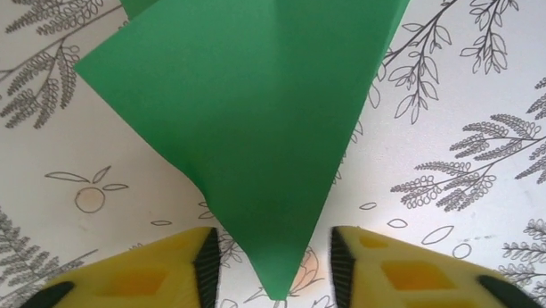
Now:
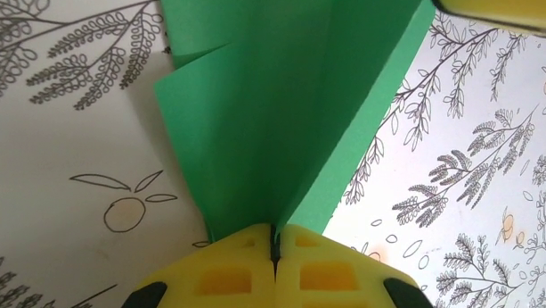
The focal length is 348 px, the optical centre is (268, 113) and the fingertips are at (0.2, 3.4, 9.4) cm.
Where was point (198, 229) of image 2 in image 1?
[156, 210]
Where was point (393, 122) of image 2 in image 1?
[371, 95]
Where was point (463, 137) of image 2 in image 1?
[514, 95]
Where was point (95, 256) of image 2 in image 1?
[77, 229]
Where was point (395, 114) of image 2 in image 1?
[372, 85]
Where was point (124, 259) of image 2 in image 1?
[98, 232]
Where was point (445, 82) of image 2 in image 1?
[460, 30]
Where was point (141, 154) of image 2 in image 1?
[91, 153]
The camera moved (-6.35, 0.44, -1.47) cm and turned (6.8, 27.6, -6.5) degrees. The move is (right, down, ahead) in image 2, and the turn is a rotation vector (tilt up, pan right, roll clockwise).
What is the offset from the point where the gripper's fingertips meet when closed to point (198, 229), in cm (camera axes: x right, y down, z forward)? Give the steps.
Same point in image 1: (156, 210)
Lens distortion: small
Without the rotation = (156, 210) rotated by (-6.8, -27.6, 6.5) degrees = (-120, 272)
Parallax in x = -120 - 198 = -318 px
Pixels from centre = -120 - 268 = -388 px
Depth = (focal length * move right - pixels from centre * move ahead) / parallax = (348 * (-6.35) - (-388) * (-1.47)) / (-318) = (-2209.8 - 570.36) / (-318) = -2780.16 / (-318) = 8.7 cm
Right of the camera = (x - centre x) * depth / focal length = (198 - 268) * 8.7 / 348 = -1.8 cm
Down from the camera = (y - centre y) * depth / focal length = (229 - 113) * 8.7 / 348 = 2.9 cm
Offset = (right, down, depth) - fingertips = (-1.8, 2.9, 8.7) - (0.2, 3.4, 9.4) = (-2.0, -0.5, -0.7) cm
Between the fingers? yes
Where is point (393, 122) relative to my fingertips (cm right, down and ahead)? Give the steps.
Same point in image 1: (371, 95)
Lens distortion: small
Without the rotation = (371, 95) rotated by (-6.8, -27.6, 6.5) degrees = (199, 139)
Parallax in x = 199 - 393 = -194 px
Pixels from centre = 199 - 268 = -69 px
Depth = (focal length * move right - pixels from centre * move ahead) / parallax = (348 * (-6.35) - (-69) * (-1.47)) / (-194) = (-2209.8 - 101.43) / (-194) = -2311.23 / (-194) = 11.9 cm
Right of the camera = (x - centre x) * depth / focal length = (393 - 268) * 11.9 / 348 = 4.3 cm
Down from the camera = (y - centre y) * depth / focal length = (122 - 113) * 11.9 / 348 = 0.3 cm
Offset = (right, down, depth) - fingertips = (4.3, 0.3, 11.9) - (0.2, 3.4, 9.4) = (4.1, -3.1, 2.5) cm
Between the fingers? no
